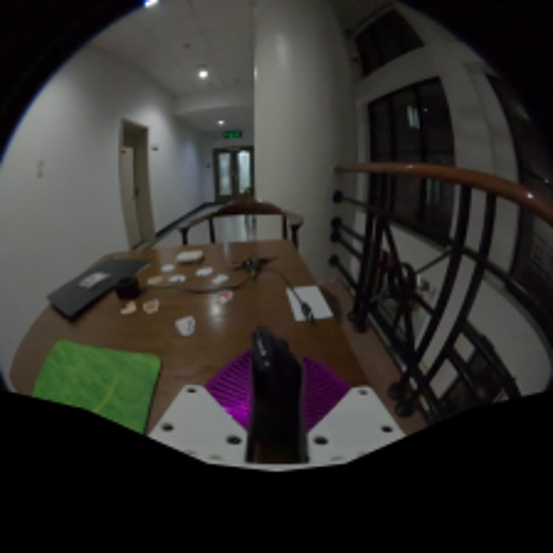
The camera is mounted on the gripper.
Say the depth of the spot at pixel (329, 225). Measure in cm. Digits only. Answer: 147.1
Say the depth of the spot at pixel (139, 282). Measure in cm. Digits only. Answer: 43.4
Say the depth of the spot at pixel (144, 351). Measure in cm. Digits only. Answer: 24.6
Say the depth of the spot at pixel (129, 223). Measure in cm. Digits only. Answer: 279.3
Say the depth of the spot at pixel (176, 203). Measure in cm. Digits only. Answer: 426.3
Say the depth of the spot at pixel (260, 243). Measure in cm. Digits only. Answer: 67.5
